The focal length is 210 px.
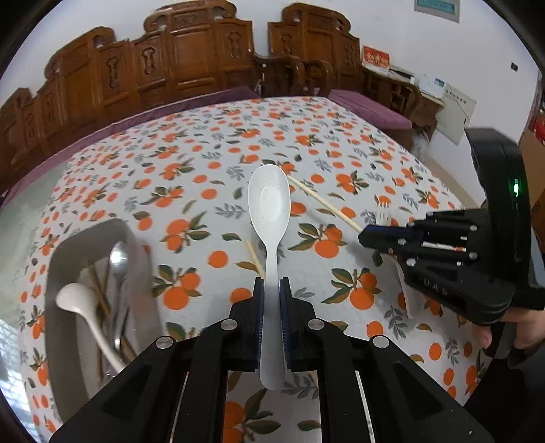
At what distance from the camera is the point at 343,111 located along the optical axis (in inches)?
21.02

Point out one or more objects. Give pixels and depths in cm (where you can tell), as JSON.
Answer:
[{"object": "metal spoon", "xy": [119, 259], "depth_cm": 19.7}, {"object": "grey utensil tray", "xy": [59, 259]}, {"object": "white plastic spoon", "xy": [268, 201], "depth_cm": 17.3}]

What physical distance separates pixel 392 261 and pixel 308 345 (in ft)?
0.64

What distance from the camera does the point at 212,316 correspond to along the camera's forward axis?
0.17 meters

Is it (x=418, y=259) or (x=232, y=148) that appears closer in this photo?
(x=418, y=259)

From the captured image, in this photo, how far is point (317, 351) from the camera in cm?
6.8

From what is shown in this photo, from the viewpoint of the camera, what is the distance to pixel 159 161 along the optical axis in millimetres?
322

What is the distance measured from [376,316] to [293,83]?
769 millimetres

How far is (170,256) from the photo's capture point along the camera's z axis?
0.21 m

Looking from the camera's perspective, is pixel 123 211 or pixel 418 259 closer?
pixel 418 259

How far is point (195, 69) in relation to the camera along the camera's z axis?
83.2 centimetres

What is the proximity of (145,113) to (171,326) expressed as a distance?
3.611 ft

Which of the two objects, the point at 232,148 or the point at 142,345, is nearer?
the point at 142,345

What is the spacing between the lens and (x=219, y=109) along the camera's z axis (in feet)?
1.58

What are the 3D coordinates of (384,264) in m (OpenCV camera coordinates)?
(0.129, 0.038, 0.216)

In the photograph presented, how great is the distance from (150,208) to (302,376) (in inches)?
10.60

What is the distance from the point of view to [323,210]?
0.861ft

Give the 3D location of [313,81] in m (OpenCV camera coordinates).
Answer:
(0.172, -0.634, 0.704)
